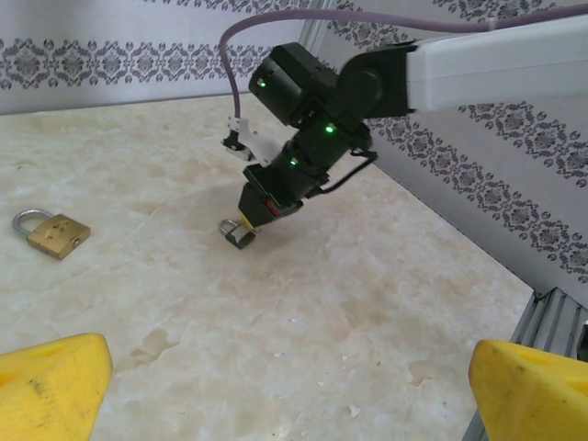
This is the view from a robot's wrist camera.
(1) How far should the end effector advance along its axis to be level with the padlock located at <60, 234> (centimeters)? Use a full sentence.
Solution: Looking down the gripper's axis, the fingertips are behind the padlock located at <60, 234> by 27.4 centimeters.
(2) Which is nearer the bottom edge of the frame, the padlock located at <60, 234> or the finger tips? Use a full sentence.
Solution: The finger tips are closer to the bottom edge than the padlock located at <60, 234>.
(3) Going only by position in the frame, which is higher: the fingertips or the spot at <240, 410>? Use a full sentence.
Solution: The fingertips are higher in the frame.
